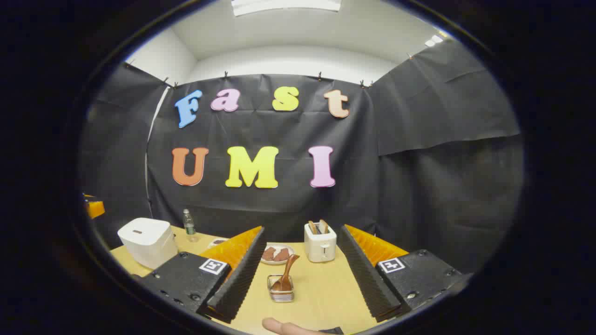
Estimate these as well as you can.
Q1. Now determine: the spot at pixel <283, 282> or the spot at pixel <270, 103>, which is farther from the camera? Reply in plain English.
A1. Probably the spot at pixel <270, 103>.

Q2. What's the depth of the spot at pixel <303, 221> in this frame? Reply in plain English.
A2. About 95.8 centimetres.

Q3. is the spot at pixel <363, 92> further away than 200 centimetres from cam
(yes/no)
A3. No.

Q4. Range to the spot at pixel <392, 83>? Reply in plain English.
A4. I'd say 76.5 centimetres.

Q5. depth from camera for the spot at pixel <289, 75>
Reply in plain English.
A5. It's 102.0 centimetres away.

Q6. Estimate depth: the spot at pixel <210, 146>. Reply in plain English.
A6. Maybe 91.5 centimetres.

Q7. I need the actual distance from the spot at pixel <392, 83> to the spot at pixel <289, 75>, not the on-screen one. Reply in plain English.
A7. About 84.2 centimetres apart.

